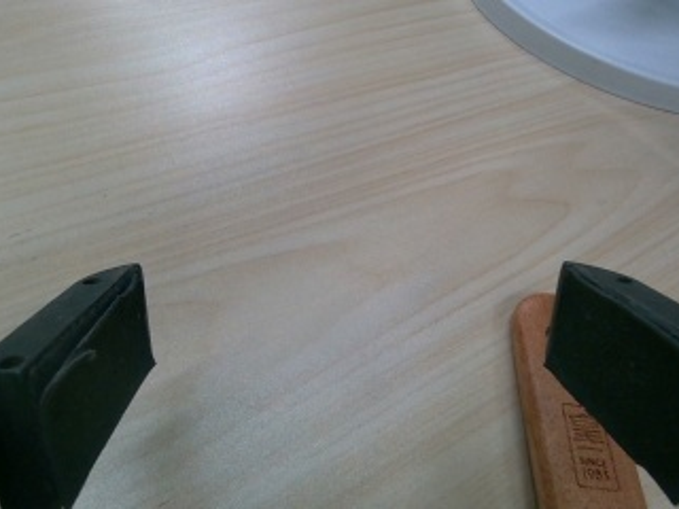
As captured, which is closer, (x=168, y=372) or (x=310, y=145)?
(x=168, y=372)

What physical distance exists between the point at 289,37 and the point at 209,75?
0.05m

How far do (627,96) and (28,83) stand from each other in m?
0.26

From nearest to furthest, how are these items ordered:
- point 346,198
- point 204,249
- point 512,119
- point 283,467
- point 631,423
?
point 631,423 < point 283,467 < point 204,249 < point 346,198 < point 512,119

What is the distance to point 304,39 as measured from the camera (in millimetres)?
213

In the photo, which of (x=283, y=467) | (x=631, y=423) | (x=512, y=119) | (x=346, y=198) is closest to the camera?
(x=631, y=423)

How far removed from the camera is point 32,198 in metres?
0.14

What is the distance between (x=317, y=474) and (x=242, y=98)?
0.467 ft

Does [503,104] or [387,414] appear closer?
[387,414]

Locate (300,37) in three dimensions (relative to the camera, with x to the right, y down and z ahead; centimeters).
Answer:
(-1.9, -10.2, 21.4)

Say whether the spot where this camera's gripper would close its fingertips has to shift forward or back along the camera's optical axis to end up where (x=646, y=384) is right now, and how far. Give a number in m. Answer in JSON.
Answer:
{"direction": "back", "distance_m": 0.037}

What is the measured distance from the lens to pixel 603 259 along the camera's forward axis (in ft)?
0.56

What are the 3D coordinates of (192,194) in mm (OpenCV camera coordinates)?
(-51, -21, 156)

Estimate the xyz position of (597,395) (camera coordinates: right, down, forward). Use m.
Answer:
(0.047, 0.026, 0.088)

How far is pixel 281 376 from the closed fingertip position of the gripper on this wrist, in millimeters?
35

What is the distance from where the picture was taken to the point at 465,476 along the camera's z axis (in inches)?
4.82

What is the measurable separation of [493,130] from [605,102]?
6.4cm

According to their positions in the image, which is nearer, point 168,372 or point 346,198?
point 168,372

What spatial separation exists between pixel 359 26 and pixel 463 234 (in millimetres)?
125

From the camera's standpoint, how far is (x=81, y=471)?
64 mm

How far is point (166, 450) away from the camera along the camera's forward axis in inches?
4.46

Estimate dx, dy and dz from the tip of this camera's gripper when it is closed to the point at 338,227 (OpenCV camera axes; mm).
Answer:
(-1, -17, 45)

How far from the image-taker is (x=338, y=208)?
0.535 ft

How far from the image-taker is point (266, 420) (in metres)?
0.12

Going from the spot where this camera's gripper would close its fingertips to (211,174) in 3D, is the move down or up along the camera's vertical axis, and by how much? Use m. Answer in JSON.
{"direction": "up", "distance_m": 0.036}

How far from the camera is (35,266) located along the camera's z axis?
0.437ft
